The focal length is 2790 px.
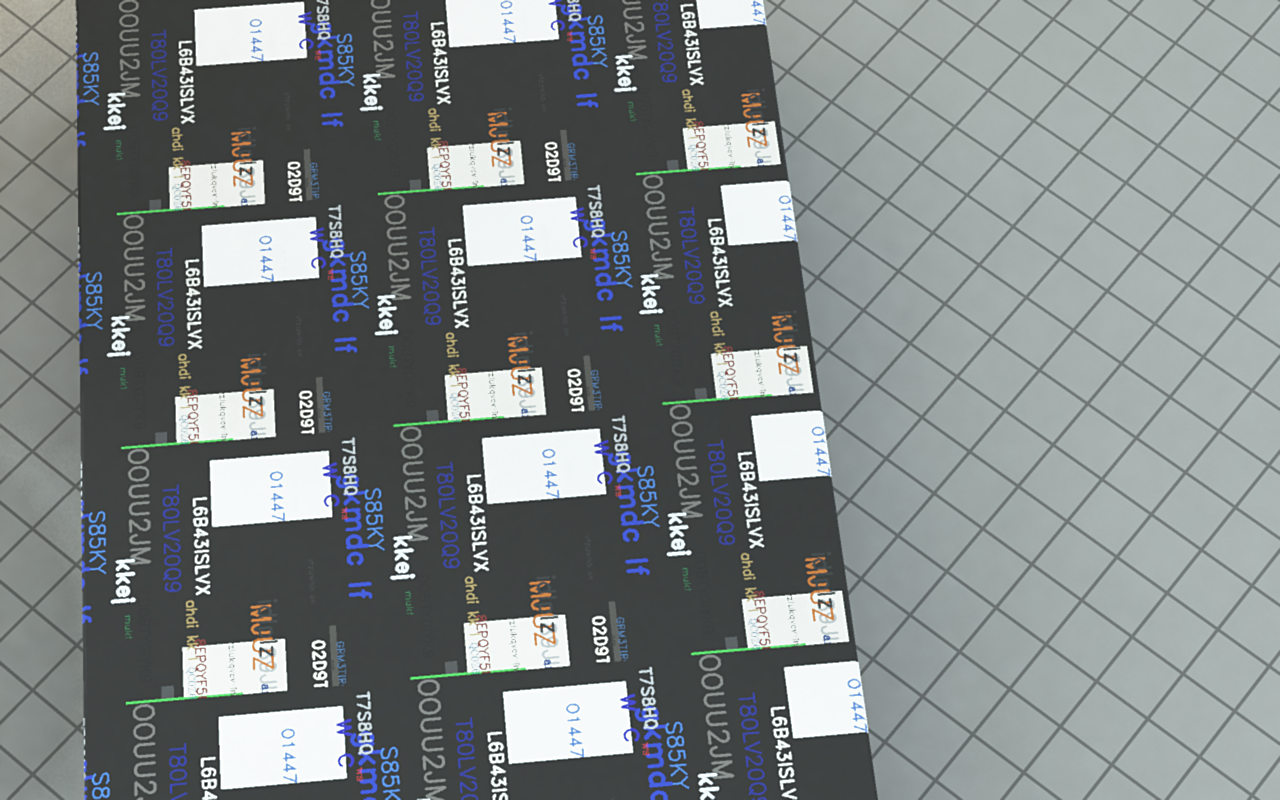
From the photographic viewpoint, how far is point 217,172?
0.608 m

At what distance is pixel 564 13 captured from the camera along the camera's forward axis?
62.9 centimetres

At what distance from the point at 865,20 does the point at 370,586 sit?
223mm

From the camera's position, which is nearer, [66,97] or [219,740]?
[219,740]

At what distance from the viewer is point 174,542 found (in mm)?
569

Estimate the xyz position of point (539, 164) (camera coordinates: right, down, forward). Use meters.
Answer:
(-0.022, -0.052, 0.611)

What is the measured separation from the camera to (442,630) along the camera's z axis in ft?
1.841

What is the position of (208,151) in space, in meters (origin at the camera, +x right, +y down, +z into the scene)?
(-0.094, -0.054, 0.611)

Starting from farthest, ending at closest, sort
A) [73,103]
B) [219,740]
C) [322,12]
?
[73,103] → [322,12] → [219,740]

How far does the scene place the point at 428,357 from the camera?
1.932 ft

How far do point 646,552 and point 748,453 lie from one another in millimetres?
31

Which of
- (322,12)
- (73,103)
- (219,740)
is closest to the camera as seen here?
(219,740)

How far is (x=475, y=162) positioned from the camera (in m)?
0.611

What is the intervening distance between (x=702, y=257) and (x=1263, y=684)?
0.524 feet

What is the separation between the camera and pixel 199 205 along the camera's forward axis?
0.605m

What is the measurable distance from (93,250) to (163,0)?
6.6 cm

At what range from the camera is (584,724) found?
553 mm

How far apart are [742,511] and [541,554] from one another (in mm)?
42

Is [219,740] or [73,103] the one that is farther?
[73,103]

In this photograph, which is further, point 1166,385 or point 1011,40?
point 1011,40

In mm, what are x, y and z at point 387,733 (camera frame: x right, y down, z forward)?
(-50, 66, 551)

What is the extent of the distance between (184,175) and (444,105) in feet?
0.194

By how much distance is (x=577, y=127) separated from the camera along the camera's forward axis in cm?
61.5
